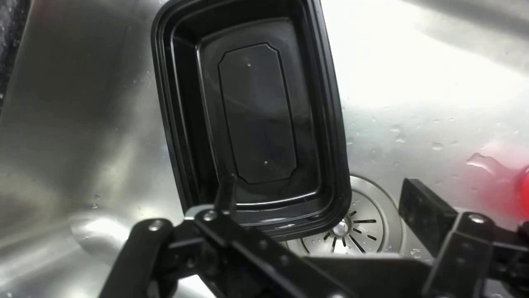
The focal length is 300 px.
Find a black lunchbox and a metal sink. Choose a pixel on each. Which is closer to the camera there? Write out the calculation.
Black lunchbox: at (260, 116), depth ≈ 29.2 cm
Metal sink: at (421, 95), depth ≈ 26.3 cm
Comparison: 26.3 < 29.2
Closer to the camera: metal sink
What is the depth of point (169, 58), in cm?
27.8
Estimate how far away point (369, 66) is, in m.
0.271
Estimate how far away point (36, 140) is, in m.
0.259
